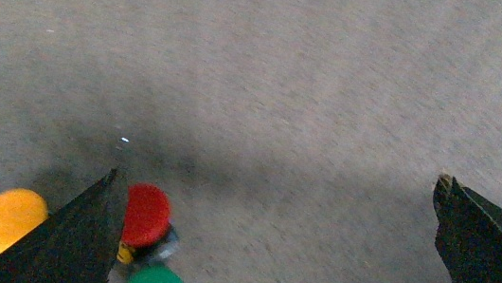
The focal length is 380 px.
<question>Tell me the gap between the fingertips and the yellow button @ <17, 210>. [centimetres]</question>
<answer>It measures 18.9 centimeters.</answer>
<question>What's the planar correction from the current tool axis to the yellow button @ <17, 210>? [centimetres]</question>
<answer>It's 14.1 centimeters left and 9.5 centimeters down in the gripper's frame.</answer>
